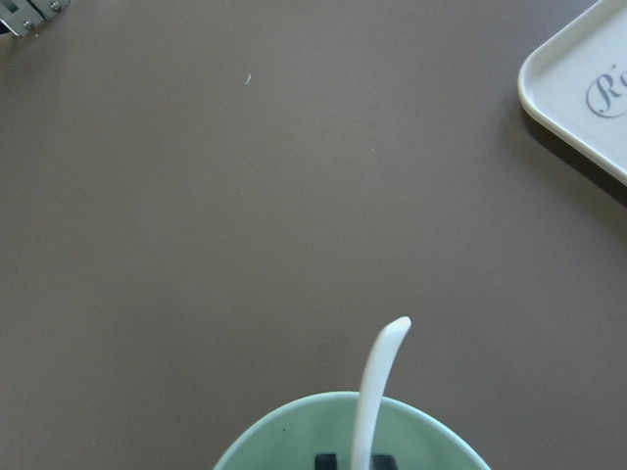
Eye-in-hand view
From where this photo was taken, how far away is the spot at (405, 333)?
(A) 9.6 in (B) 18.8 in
A
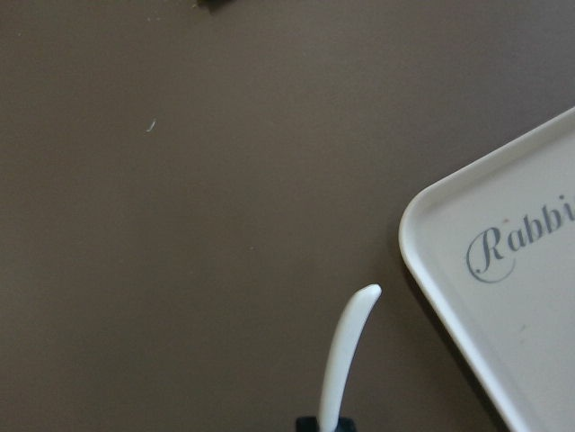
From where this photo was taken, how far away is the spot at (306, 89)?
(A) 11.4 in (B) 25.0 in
A
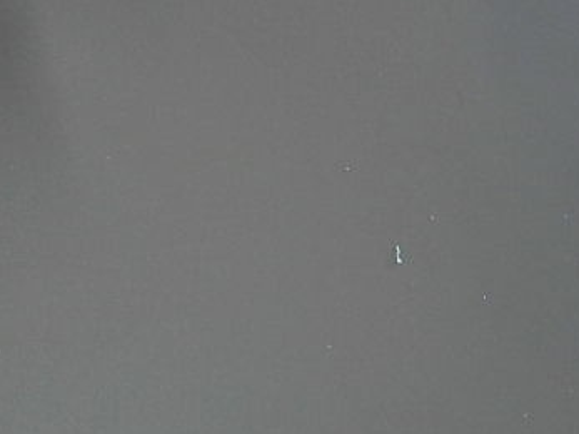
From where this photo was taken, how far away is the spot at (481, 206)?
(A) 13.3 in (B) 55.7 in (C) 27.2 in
A
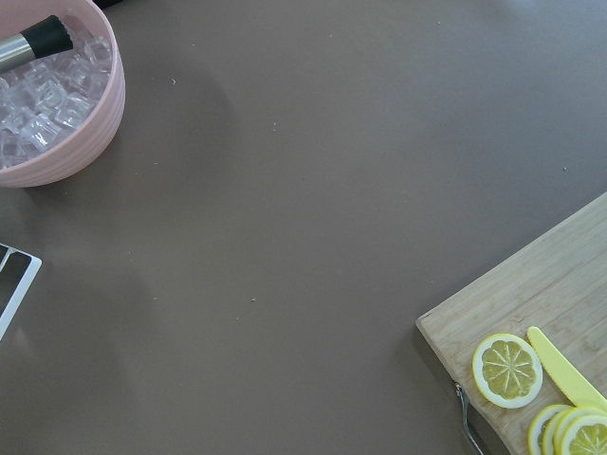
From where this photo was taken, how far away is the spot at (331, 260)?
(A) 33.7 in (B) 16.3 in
B
